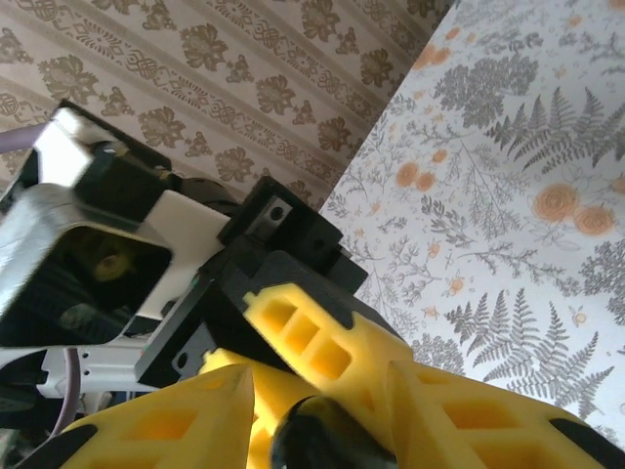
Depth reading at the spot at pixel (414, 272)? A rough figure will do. Approx. 19 inches.
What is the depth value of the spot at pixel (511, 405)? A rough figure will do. Approx. 3 inches.
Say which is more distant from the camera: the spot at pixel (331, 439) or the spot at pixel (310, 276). The spot at pixel (310, 276).
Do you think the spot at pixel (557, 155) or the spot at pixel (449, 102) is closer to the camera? The spot at pixel (557, 155).
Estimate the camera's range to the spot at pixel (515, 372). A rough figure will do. Approx. 14 inches.
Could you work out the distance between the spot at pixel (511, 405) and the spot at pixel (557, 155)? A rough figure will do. Approx. 16 inches.
